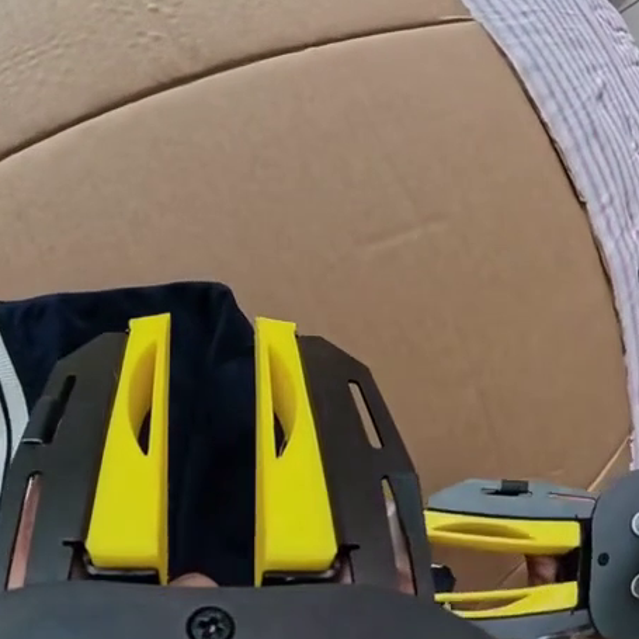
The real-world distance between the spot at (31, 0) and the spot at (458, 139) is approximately 415 millimetres.
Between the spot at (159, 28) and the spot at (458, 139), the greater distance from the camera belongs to the spot at (458, 139).
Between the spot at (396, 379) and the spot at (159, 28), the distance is 347 millimetres.
